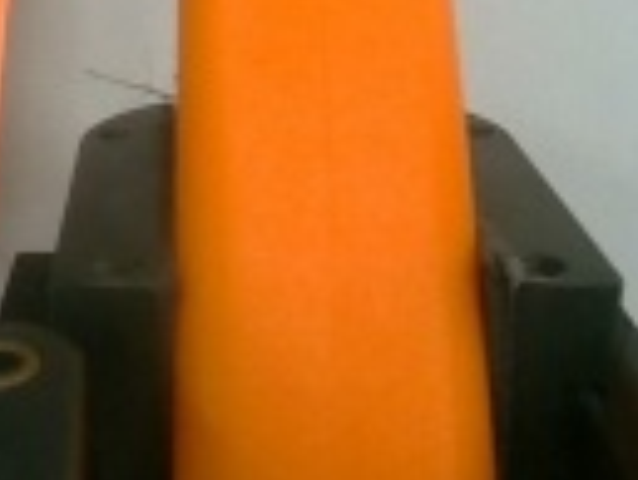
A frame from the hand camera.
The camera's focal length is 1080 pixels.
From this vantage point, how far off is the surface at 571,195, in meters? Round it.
0.23 meters
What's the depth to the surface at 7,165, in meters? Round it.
0.23 meters
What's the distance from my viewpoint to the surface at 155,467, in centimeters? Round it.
8 centimeters
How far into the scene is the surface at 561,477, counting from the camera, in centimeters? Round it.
8 centimeters
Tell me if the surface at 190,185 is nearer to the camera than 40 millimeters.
nope
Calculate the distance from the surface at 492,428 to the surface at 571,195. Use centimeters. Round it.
15 centimeters
